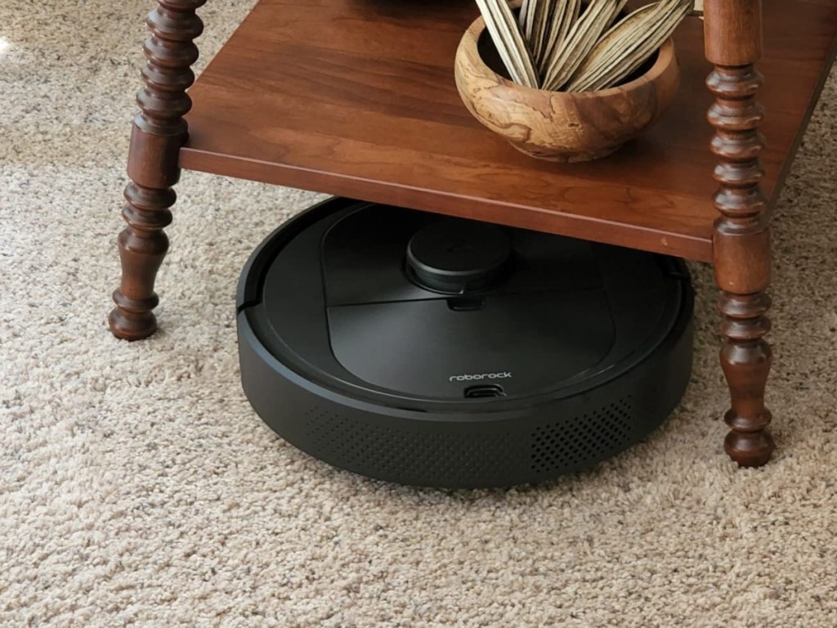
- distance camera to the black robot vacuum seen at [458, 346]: 1.45m
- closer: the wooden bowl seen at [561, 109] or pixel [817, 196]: The wooden bowl seen at [561, 109]
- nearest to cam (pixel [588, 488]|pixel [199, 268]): Pixel [588, 488]
